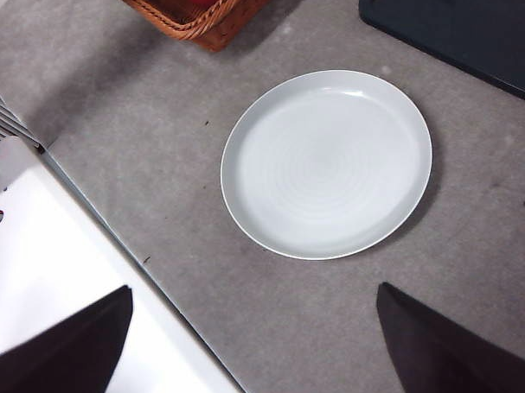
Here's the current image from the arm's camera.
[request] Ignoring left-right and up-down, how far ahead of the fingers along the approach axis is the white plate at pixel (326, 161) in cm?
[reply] 24.4
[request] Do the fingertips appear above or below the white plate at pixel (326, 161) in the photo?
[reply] below
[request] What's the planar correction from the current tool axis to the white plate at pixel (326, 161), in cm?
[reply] right: 6.5 and down: 2.2
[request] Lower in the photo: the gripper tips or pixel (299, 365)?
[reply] pixel (299, 365)
